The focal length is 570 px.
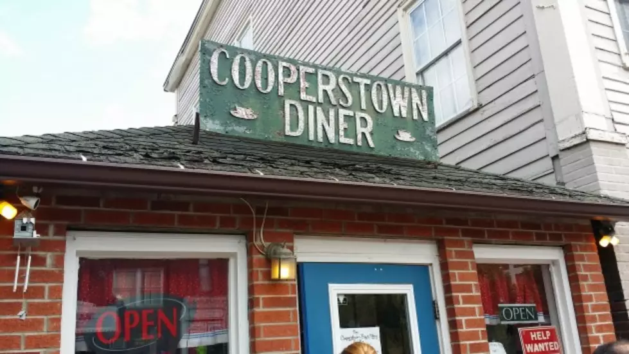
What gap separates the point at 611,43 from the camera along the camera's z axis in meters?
5.91

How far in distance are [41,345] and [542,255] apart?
12.3 ft

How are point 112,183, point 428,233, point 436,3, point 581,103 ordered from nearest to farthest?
point 112,183 → point 428,233 → point 581,103 → point 436,3

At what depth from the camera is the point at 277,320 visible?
11.2 ft

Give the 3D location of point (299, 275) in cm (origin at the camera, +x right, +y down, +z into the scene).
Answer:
(-10, 63, 369)

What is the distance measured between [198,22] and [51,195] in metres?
11.6

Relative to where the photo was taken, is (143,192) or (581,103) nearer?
(143,192)

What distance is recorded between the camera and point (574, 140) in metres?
5.35

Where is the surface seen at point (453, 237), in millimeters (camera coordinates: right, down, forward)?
(1027, 445, 4230)

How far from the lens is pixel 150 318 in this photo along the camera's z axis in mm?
3287

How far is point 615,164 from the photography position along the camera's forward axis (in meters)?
5.31

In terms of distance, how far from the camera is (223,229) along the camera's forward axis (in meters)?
3.44

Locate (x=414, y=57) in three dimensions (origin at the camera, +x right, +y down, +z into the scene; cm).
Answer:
(135, -160, 767)

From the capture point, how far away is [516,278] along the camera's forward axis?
4.73 meters

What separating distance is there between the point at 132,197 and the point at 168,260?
1.51ft

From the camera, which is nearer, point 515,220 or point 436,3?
point 515,220

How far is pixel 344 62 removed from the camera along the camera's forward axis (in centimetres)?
931

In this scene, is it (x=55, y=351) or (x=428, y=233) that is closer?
(x=55, y=351)

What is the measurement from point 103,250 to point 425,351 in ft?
7.36

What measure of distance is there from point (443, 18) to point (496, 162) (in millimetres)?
2092

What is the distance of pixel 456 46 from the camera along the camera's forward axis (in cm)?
700

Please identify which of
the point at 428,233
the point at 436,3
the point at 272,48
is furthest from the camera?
the point at 272,48

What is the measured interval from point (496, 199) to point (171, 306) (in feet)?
7.47
